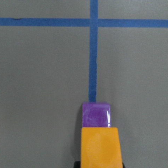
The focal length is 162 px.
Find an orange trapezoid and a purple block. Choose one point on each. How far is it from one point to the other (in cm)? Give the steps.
Orange trapezoid: at (99, 147), depth: about 13.6 cm
Purple block: at (95, 115), depth: about 17.8 cm
Offset across the image: about 1.9 cm
Depth offset = 17.8 - 13.6 = 4.2 cm
Total distance = sqrt(offset across the image^2 + depth offset^2) = sqrt(1.9^2 + 4.2^2) = 4.6 cm
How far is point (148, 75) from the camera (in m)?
0.202
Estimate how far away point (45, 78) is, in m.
0.203
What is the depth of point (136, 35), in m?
0.201
